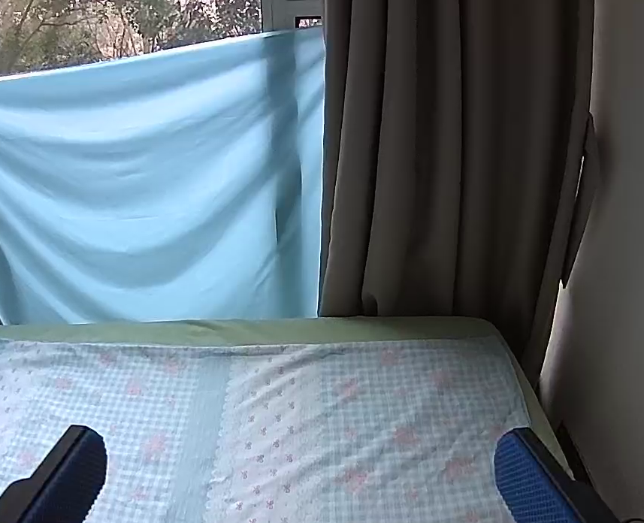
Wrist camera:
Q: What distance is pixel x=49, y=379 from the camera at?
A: About 849 mm.
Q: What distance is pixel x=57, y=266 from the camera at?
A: About 1195 mm.
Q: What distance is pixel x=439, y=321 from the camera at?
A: About 1014 mm.
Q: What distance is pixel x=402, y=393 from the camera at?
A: About 822 mm.
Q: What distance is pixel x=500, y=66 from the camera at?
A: About 810 mm.
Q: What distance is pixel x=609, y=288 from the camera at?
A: About 782 mm.
